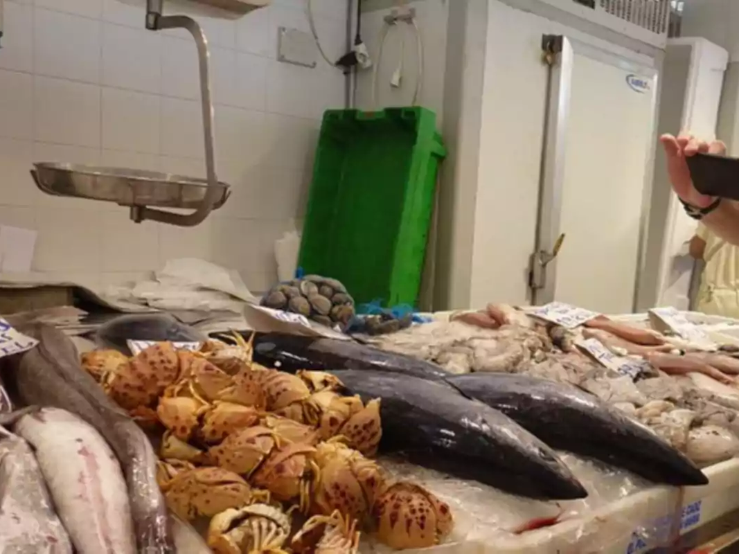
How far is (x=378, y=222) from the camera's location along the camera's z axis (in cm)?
262

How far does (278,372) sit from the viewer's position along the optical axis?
2.83ft

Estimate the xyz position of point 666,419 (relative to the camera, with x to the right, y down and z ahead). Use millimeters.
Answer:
(404, 194, 1040)

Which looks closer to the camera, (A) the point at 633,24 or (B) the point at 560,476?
(B) the point at 560,476

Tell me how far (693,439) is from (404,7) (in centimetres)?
207

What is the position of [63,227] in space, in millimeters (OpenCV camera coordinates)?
(-903, -146, 2249)

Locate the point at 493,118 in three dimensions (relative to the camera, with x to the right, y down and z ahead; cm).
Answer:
(43, -55, 264)

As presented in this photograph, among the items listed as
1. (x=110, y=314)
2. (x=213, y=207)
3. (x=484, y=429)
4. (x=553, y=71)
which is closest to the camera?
(x=484, y=429)

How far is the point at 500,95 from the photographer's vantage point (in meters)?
2.65

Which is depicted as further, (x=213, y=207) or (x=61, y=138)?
(x=61, y=138)

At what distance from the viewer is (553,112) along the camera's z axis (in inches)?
111

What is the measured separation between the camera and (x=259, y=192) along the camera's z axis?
270cm

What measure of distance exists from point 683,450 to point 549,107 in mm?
2018

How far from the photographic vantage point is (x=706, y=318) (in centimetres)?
230

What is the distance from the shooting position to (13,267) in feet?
7.00

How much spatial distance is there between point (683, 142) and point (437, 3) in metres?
1.33

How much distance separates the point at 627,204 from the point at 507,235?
88 cm

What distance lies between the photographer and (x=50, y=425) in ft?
2.20

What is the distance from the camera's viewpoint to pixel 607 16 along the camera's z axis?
3.04 meters

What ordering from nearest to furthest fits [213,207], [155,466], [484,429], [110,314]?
1. [155,466]
2. [484,429]
3. [213,207]
4. [110,314]

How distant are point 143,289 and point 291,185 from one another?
0.74 m

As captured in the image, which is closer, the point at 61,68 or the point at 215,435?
the point at 215,435

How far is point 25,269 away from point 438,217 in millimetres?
1326
